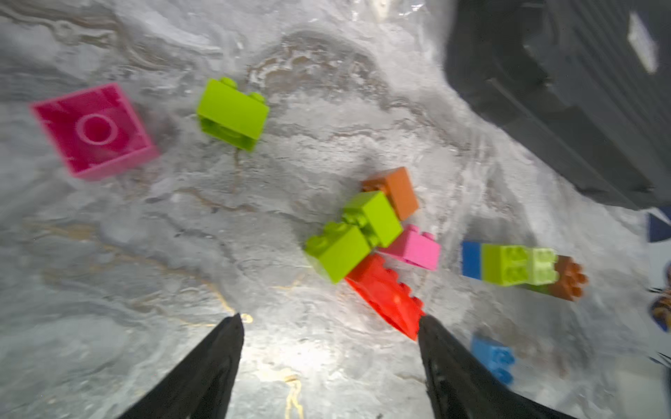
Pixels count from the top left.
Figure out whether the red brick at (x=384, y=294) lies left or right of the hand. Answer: right
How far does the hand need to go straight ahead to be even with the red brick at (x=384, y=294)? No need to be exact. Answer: 2 in
